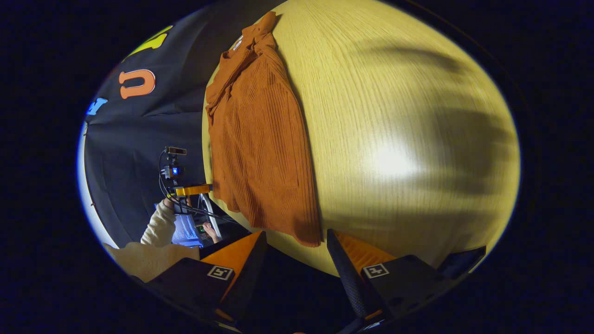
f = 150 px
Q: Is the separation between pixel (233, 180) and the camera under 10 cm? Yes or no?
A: No
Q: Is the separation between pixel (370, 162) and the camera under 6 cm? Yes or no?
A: No
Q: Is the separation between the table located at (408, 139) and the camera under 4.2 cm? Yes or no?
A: No
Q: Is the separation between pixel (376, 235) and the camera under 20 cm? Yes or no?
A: Yes
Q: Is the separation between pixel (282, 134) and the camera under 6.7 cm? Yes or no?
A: No
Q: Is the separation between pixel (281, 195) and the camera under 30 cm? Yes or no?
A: Yes
